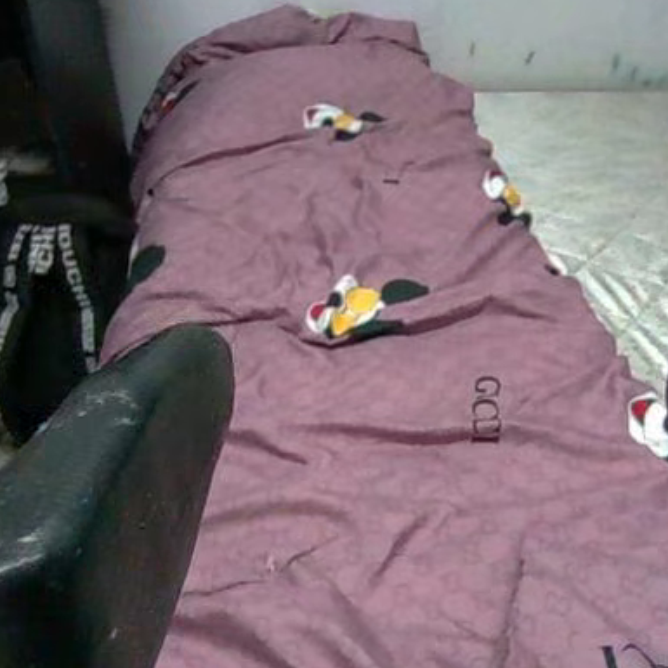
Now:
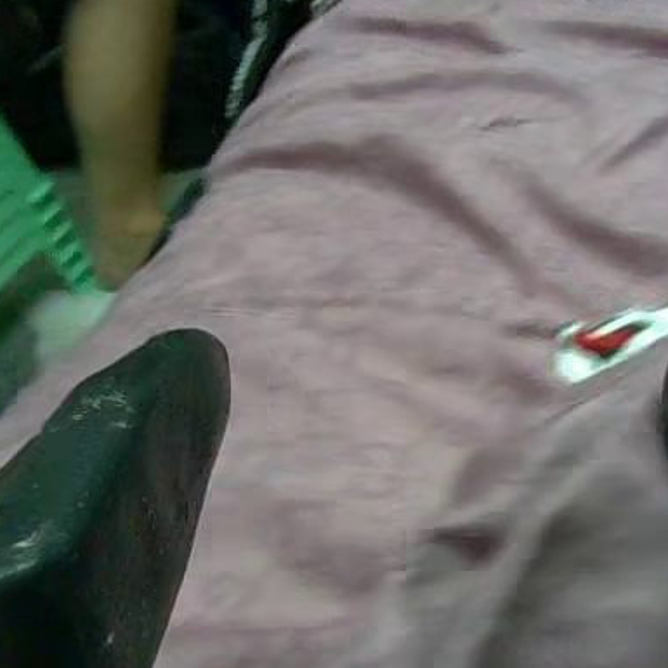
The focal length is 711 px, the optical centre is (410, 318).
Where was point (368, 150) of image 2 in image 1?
[210, 617]
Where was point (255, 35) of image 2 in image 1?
[8, 304]
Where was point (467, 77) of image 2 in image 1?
[263, 501]
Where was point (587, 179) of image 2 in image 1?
[367, 608]
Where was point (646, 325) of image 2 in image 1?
out of view
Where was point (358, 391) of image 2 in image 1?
out of view
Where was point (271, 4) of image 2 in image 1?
[22, 275]
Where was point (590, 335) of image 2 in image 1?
out of view
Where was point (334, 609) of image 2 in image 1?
out of view
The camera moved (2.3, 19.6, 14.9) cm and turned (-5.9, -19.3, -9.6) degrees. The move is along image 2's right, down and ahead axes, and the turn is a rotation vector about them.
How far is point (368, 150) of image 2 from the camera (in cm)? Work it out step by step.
Same point in image 1: (210, 617)
Lens distortion: small
Corrected for the turn = (210, 617) rotated by (5.9, 19.3, 9.6) degrees = (419, 508)
Shift in y = 508 - 150 = 358 px
Pixels from centre = 508 - 318 = 190 px
Depth = (focal length × move down - pixels from centre × move ahead) / shift = (711 × 19.6 - 190 × 14.9) / 358 = (13935.6 - 2831) / 358 = 11104.6 / 358 = 31.0 cm
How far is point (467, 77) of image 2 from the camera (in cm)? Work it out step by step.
Same point in image 1: (263, 501)
Lens distortion: small
Corrected for the turn = (263, 501) rotated by (5.9, 19.3, 9.6) degrees = (483, 416)
Shift in y = 416 - 77 = 339 px
Pixels from centre = 416 - 318 = 98 px
Depth = (focal length × move down - pixels from centre × move ahead) / shift = (711 × 19.6 - 98 × 14.9) / 339 = (13935.6 - 1460.2) / 339 = 12475.4 / 339 = 36.8 cm
